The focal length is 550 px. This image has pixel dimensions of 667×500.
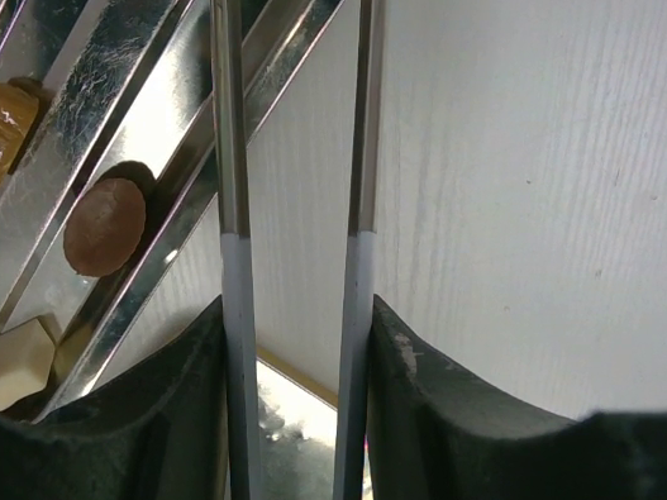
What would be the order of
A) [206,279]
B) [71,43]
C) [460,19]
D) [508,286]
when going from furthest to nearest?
[508,286] > [206,279] > [460,19] > [71,43]

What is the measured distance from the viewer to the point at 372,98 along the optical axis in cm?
19.8

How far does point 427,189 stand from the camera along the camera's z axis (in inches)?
8.52

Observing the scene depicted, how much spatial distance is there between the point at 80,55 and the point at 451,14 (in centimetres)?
12.8

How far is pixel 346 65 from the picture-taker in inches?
7.60

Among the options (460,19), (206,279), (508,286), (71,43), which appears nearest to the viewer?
(71,43)

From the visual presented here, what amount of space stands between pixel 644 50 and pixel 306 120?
0.428 ft

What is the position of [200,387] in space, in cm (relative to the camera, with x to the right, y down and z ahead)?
(-2.2, 2.3, 9.0)

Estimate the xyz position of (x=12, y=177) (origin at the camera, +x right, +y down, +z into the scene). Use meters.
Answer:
(-0.114, -0.025, 0.186)

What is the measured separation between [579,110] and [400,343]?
0.504 ft

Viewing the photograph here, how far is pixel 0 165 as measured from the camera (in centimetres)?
16.7

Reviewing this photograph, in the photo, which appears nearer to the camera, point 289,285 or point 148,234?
point 148,234

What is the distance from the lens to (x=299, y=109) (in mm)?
196

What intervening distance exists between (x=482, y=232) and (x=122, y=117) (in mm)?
146

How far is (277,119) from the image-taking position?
19.6 cm

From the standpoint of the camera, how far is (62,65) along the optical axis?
175 millimetres

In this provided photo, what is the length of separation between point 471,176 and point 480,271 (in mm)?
42

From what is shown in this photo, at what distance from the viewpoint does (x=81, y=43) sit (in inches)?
6.82

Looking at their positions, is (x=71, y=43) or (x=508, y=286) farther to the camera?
(x=508, y=286)

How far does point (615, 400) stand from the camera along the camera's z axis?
277 millimetres

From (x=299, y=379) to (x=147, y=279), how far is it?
0.264ft

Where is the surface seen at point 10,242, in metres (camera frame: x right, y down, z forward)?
(-0.119, -0.003, 0.195)

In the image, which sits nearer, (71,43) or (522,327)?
(71,43)
